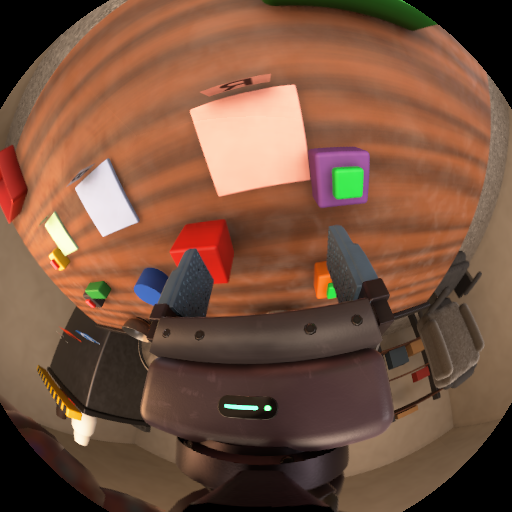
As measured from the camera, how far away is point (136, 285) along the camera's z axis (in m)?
0.220

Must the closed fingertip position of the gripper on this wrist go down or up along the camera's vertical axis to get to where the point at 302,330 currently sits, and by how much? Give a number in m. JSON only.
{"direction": "down", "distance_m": 0.026}

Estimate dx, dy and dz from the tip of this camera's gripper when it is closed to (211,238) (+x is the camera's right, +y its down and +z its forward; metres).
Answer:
(-0.047, -0.016, 0.028)

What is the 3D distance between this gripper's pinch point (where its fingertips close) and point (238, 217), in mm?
72

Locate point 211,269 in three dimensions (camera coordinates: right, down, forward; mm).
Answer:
(-43, 13, 167)

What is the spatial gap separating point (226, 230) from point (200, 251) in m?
0.044

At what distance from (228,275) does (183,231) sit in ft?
0.221

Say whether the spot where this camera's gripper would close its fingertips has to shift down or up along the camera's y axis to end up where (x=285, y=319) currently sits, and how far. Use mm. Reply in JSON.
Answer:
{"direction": "down", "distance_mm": 23}

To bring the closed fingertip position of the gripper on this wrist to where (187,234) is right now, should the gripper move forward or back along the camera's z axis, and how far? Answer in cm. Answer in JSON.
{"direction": "forward", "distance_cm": 4.0}

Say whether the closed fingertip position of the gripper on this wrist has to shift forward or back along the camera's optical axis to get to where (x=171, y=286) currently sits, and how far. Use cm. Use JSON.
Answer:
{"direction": "back", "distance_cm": 3.2}

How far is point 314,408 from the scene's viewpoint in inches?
1.43

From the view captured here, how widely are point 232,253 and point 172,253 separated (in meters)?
0.072

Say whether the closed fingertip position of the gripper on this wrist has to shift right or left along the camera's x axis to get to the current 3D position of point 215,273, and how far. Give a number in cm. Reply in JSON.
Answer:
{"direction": "left", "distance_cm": 4.6}

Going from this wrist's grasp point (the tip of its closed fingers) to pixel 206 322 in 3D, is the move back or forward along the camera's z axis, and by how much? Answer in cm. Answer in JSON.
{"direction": "back", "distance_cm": 6.2}

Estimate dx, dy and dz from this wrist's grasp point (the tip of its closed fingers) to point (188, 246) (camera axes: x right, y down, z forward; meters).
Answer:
(-0.068, -0.009, 0.024)

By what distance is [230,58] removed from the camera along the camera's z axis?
0.078 m

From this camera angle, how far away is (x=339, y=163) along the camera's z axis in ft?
0.379

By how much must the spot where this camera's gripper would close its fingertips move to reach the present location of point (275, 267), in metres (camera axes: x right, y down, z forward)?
(0.020, 0.015, 0.102)

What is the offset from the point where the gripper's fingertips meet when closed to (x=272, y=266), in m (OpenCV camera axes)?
(0.016, 0.013, 0.101)

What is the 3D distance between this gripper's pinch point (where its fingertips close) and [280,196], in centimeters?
7.2
